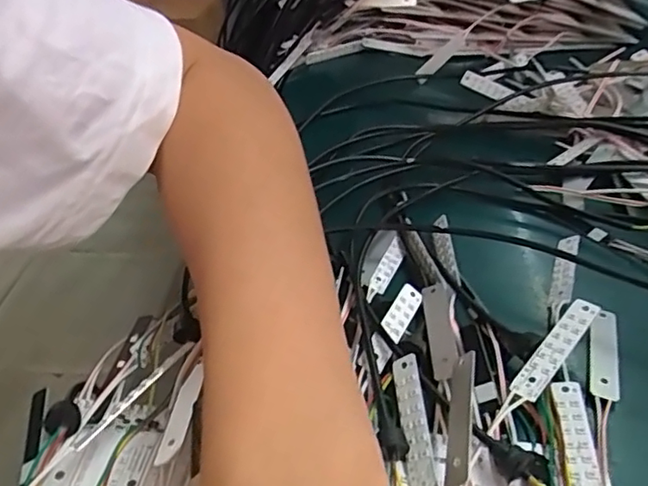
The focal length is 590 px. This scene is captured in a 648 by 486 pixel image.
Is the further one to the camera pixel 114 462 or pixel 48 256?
pixel 48 256

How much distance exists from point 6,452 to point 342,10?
1095 mm

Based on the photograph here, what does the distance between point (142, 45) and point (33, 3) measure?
0.044 m

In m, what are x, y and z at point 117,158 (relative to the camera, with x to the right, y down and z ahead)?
(-0.083, -0.034, 0.240)

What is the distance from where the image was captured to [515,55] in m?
0.576

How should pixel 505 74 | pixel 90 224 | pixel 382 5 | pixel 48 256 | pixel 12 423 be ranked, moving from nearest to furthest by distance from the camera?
pixel 90 224, pixel 505 74, pixel 382 5, pixel 12 423, pixel 48 256

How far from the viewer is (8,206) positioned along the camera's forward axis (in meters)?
0.230

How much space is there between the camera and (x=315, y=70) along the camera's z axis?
0.564 meters

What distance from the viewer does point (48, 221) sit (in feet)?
0.796

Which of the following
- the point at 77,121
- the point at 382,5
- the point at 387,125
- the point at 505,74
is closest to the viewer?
the point at 77,121

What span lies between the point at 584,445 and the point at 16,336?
126.0cm

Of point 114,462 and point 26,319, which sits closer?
point 114,462

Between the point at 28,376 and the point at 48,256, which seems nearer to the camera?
the point at 28,376

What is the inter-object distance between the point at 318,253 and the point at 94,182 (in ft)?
0.315

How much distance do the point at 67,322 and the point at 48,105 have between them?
1212 mm

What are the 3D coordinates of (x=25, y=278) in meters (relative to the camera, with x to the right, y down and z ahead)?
(-0.679, 0.081, 1.352)

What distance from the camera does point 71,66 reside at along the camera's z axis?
0.215 meters

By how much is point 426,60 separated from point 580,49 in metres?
0.151

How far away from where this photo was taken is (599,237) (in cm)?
35.5

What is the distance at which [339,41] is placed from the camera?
0.571 m

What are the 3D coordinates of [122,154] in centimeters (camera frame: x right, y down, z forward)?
(-8.1, -3.6, 24.0)

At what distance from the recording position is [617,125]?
1.354 ft

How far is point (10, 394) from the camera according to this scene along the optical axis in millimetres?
1197
